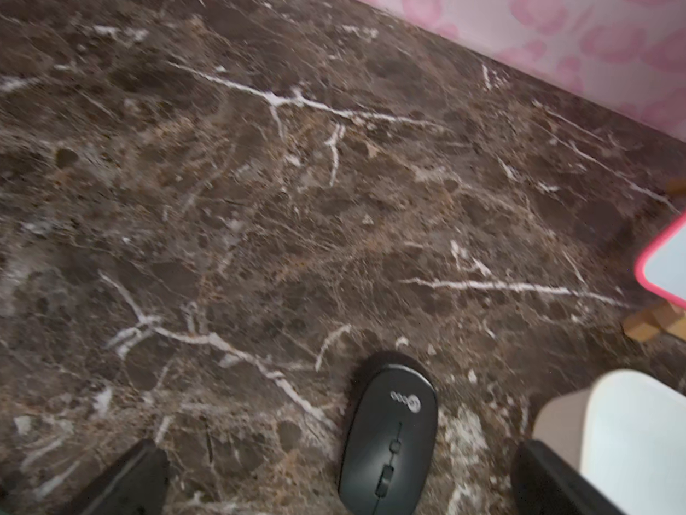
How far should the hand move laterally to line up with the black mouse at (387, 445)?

Roughly 0.029 metres right.

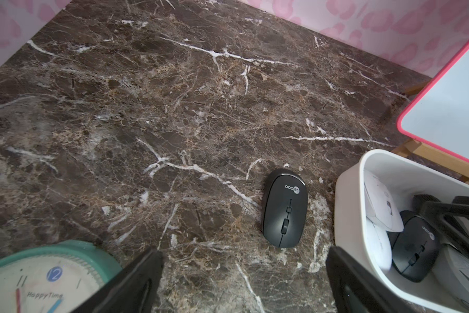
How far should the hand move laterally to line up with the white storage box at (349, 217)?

Roughly 0.130 metres right.

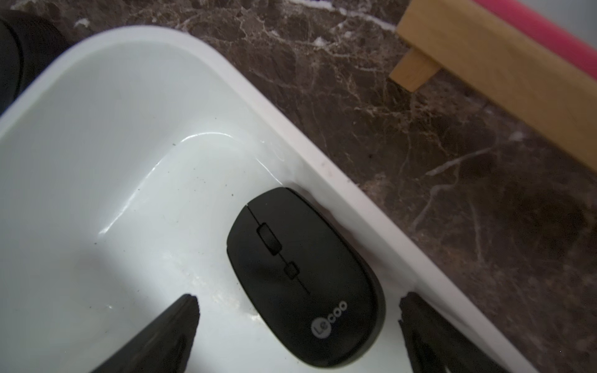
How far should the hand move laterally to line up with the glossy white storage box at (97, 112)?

Roughly 0.092 metres left.

